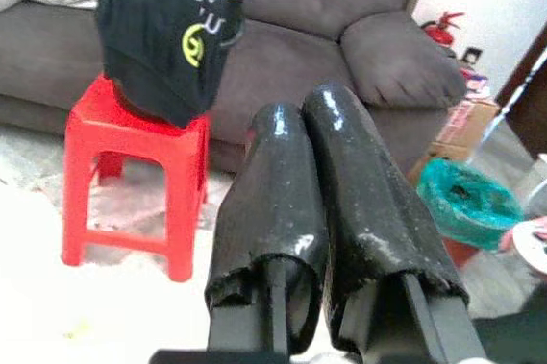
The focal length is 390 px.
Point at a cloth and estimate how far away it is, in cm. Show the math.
Position in the image: (161, 20)
Edges: (102, 40), (219, 45)
Size in the image = sqrt((219 - 102)**2 + (45 - 40)**2) = 117 px
Actual size ~ 19.7 cm
Distance from the camera = focal length * actual size / size in the image = 390 * 19.7 / 117 = 65.7 cm
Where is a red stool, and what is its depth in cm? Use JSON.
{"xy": [105, 132], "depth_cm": 78.3}
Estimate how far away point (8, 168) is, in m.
1.21
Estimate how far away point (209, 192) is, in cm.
128.2
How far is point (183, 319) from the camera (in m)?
0.93
